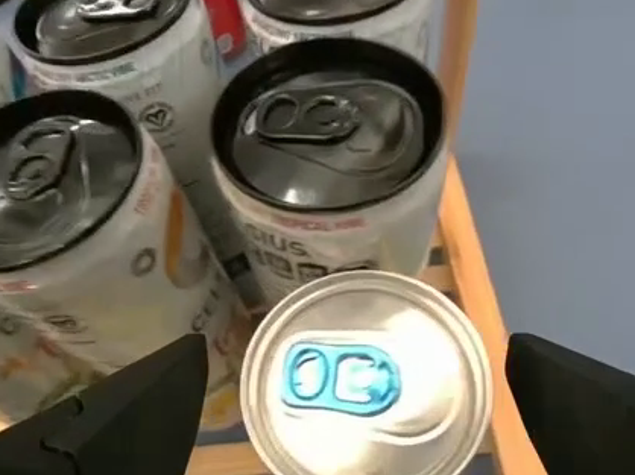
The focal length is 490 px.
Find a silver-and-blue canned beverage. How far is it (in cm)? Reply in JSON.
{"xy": [365, 387], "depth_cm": 9.8}
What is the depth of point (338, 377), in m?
0.10
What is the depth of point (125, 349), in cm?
14.0
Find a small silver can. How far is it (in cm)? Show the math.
Position in the image: (386, 17)
Opposite edges: (248, 27), (427, 27)
Size in the image = 427 − 248 = 179 px
True size ≈ 5.6 cm
Distance from the camera = focal length × true size / size in the image = 490 × 5.6 / 179 = 15.3 cm
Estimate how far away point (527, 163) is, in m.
0.30
